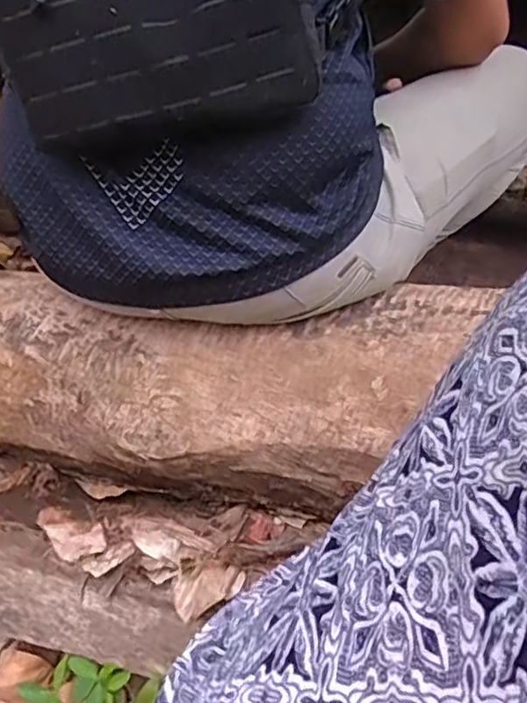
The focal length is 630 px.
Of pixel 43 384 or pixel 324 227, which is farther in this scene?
pixel 43 384

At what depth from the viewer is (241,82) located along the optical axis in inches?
17.49

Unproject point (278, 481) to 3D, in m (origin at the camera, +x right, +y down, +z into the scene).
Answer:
(0.015, 0.125, 0.622)

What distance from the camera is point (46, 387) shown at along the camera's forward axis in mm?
692

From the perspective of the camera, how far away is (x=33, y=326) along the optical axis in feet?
2.350

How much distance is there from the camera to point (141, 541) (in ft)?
2.139

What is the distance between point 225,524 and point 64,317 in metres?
0.292

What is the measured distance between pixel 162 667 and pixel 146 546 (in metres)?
0.138

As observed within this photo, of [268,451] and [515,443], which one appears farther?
[268,451]

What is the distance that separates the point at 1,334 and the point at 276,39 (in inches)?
18.21

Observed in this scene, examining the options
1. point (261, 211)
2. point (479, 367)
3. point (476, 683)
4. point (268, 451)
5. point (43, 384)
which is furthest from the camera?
point (43, 384)

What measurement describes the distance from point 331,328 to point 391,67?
19.10 inches

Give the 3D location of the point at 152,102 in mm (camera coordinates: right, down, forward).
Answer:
(-81, -183, 447)

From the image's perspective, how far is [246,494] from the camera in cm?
66.8

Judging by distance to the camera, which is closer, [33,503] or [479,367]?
[479,367]

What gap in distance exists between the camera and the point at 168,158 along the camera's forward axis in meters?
0.533

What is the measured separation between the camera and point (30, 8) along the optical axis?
0.439m

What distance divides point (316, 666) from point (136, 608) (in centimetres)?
58.7

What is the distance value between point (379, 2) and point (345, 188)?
835mm

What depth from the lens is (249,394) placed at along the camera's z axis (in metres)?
0.627

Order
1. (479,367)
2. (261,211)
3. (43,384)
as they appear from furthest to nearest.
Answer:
(43,384), (261,211), (479,367)

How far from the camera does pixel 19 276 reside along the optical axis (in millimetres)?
787

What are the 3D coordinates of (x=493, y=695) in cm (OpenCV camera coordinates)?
(4.0, 5.9, 11.3)
